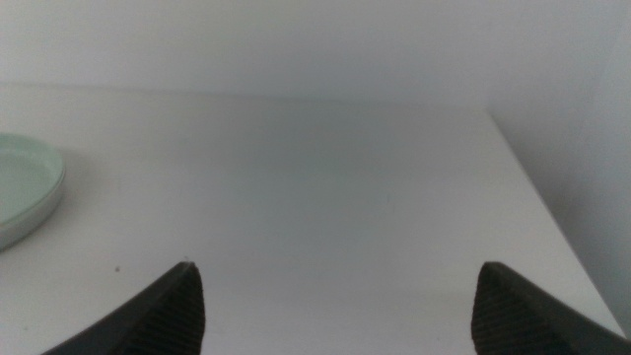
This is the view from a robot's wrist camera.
<question>Give me the side offset to the mint green bowl at [32, 162], measured from the fingertips. Report lengths in centimeters.</question>
<answer>My estimate is 28.6 cm to the left.</answer>
<question>What is the remaining forward travel for the fingers to reach the mint green bowl at [32, 162]? Report lengths in centimeters.</question>
<answer>Approx. 31.6 cm.</answer>
